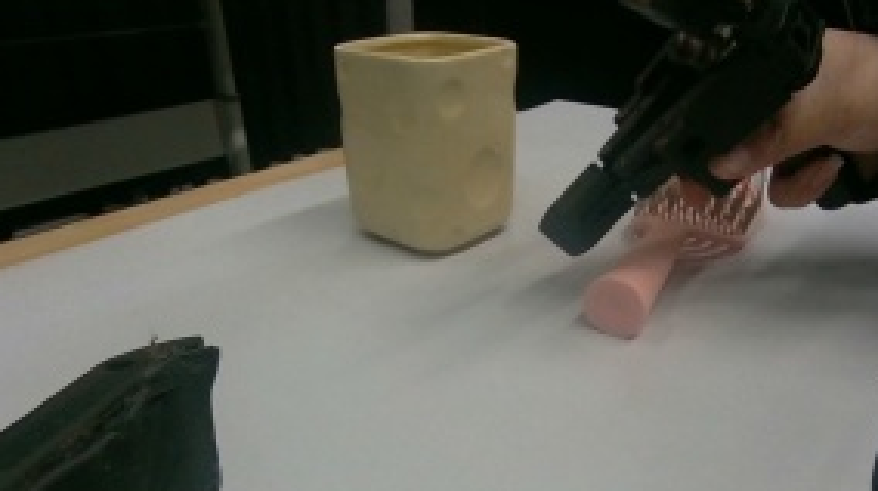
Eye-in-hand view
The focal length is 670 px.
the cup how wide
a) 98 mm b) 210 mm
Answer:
a)
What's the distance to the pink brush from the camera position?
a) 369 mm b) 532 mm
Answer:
a)
